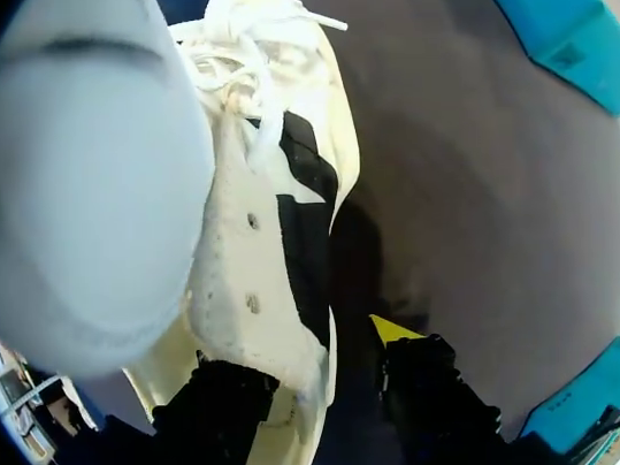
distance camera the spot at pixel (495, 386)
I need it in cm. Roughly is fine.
14

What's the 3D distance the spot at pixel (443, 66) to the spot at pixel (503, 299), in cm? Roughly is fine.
19

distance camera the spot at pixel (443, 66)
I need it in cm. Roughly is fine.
14

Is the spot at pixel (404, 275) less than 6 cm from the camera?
No

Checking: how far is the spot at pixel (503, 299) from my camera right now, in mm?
136

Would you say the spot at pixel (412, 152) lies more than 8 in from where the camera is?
No

